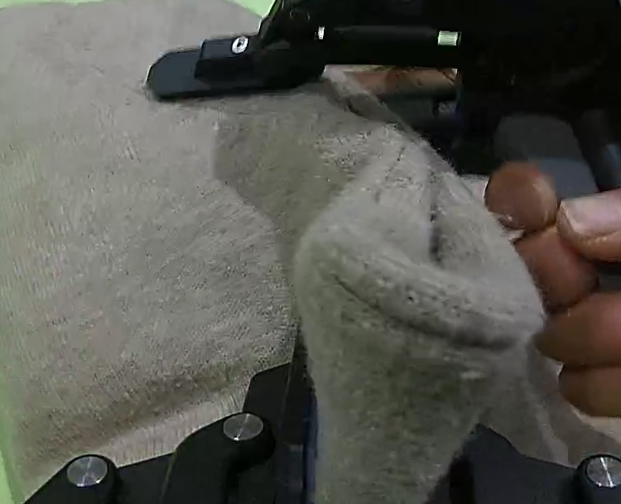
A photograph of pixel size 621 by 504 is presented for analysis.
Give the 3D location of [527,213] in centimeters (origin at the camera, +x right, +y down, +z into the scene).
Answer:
(5.0, -0.8, 11.1)

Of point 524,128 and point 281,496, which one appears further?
point 524,128

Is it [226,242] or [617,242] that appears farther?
[226,242]

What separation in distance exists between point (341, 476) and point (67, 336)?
92 mm

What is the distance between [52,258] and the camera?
13.8cm

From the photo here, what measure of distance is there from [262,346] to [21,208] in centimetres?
8.6

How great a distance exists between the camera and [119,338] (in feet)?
0.430

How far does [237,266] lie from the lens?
0.490 feet

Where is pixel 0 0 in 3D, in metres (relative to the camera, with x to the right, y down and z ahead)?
(-0.214, -0.161, 0.268)

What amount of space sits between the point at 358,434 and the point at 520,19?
0.092 m

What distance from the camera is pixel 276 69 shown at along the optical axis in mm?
135

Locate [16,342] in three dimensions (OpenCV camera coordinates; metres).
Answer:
(-0.082, 0.027, 0.125)

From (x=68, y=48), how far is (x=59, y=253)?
0.087 m

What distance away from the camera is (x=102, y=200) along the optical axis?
148 mm

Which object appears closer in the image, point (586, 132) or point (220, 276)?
point (586, 132)

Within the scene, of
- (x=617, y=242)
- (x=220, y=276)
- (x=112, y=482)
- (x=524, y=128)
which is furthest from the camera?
(x=220, y=276)

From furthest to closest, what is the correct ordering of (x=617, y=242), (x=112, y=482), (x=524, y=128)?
(x=524, y=128), (x=617, y=242), (x=112, y=482)

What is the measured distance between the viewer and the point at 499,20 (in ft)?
0.329

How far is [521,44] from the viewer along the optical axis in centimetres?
11.0

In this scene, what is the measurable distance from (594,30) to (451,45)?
37mm

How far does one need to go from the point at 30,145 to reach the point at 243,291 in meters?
0.087

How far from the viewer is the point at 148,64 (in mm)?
174

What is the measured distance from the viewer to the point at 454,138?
0.146m
